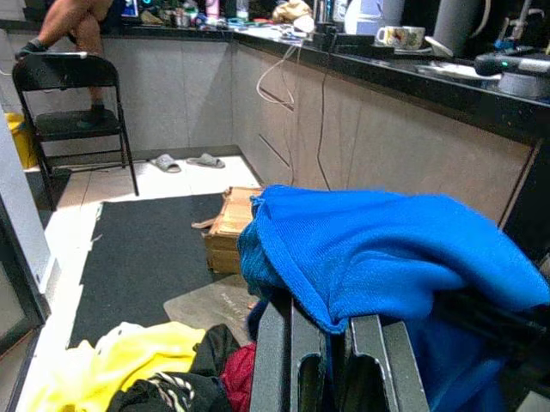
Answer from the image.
Question: What's the depth to the spot at pixel (70,252)?
A: 126.8 centimeters
B: 45.5 centimeters
C: 211.7 centimeters
D: 75.9 centimeters
Answer: A

Question: What's the depth to the spot at pixel (491,70)?
A: 63.9 centimeters
B: 95.7 centimeters
Answer: A

Question: What's the depth to the spot at pixel (409,365)?
A: 6.6 centimeters
B: 3.5 centimeters
C: 23.0 centimeters
D: 12.3 centimeters
Answer: A

Question: What's the depth to the spot at pixel (416,227)?
A: 2.2 centimeters
B: 9.2 centimeters
C: 18.7 centimeters
D: 4.5 centimeters
Answer: B

Question: What's the depth to the spot at pixel (110,213)?
A: 71.3 centimeters
B: 149.3 centimeters
Answer: B

Question: What's the depth to the spot at pixel (212,359)?
A: 43.6 centimeters
B: 23.2 centimeters
Answer: A

Question: How far are the spot at pixel (70,252) and the spot at pixel (416,227) from each other?
A: 142.4 centimeters
B: 209.5 centimeters
Answer: A

